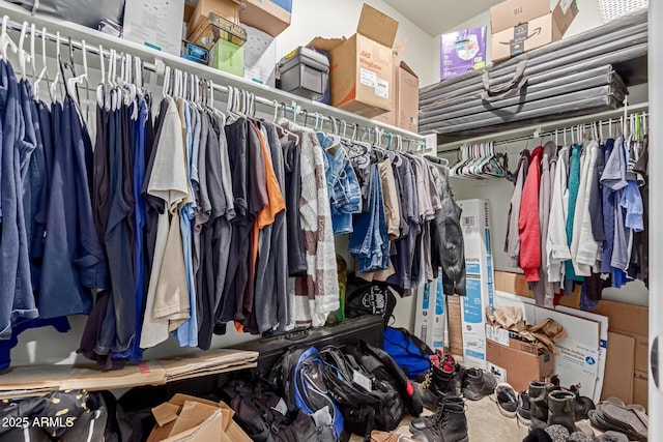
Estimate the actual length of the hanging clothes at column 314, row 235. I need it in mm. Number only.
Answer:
738
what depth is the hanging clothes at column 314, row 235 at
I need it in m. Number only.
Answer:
1.467
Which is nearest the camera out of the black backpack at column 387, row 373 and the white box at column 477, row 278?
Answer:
black backpack
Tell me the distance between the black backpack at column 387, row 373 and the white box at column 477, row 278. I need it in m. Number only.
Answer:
0.961
